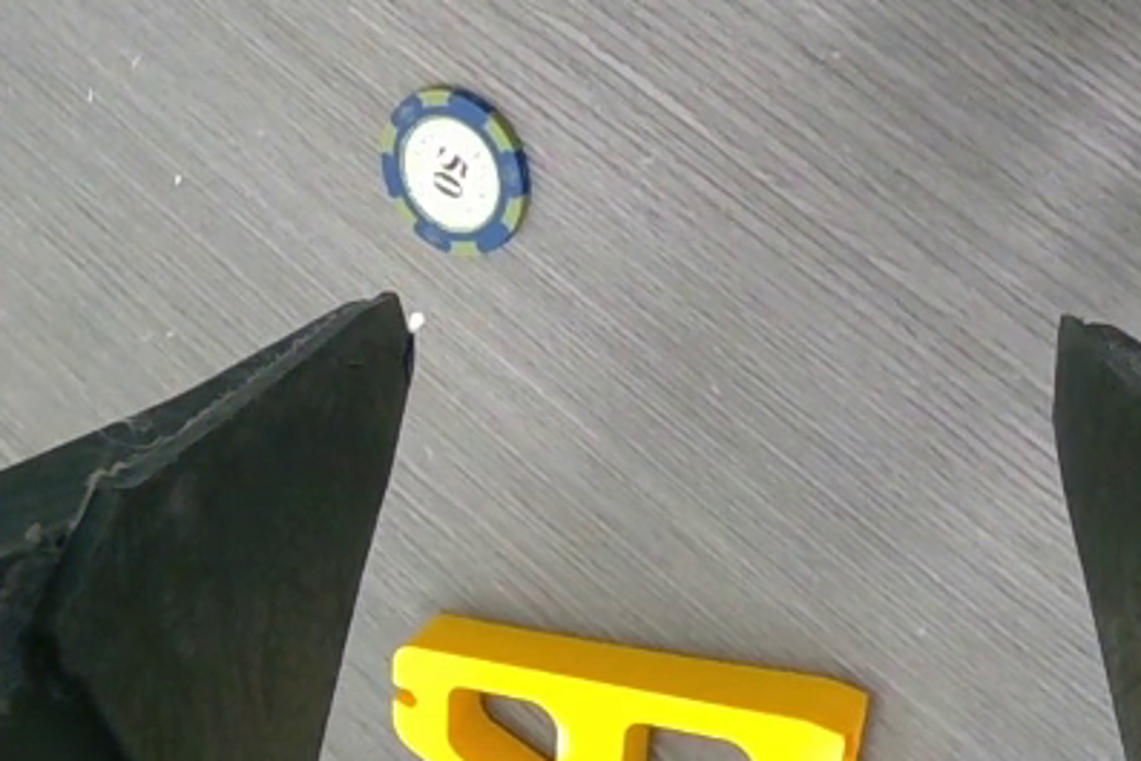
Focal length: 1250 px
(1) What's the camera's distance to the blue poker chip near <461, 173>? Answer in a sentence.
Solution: From the viewpoint of this photo, the blue poker chip near <461, 173> is 0.285 m away.
